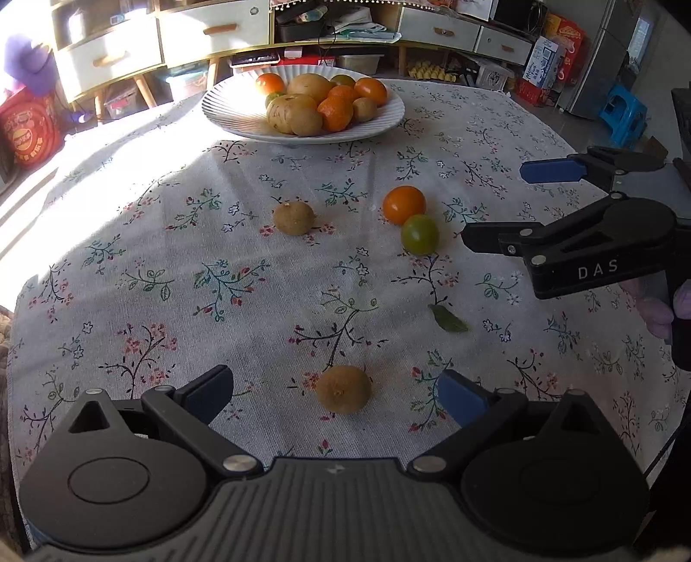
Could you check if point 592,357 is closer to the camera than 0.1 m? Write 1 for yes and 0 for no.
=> 0
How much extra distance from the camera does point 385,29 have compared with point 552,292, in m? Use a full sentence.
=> How much farther point 385,29 is than point 552,292 from the camera: 0.841 m.
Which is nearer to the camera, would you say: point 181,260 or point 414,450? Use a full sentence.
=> From the camera's viewpoint, the closer of point 181,260 and point 414,450 is point 414,450.
